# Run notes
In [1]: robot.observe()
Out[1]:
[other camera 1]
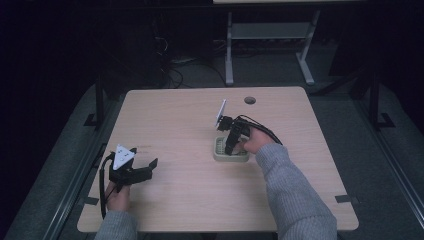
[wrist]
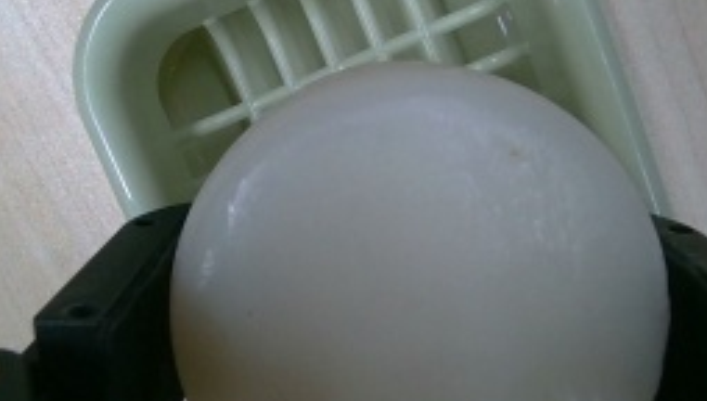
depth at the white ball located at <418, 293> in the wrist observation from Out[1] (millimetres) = 71
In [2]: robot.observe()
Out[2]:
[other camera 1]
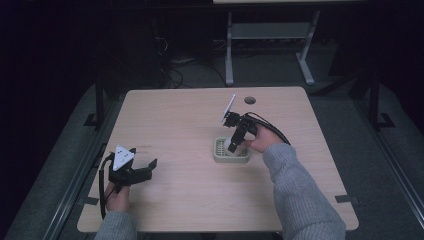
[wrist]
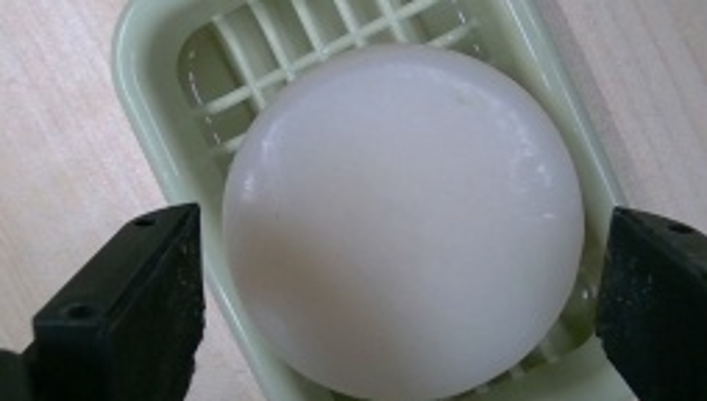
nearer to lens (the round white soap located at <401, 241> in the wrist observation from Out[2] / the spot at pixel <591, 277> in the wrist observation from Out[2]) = round white soap located at <401, 241> in the wrist observation from Out[2]
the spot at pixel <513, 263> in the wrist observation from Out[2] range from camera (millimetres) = 103
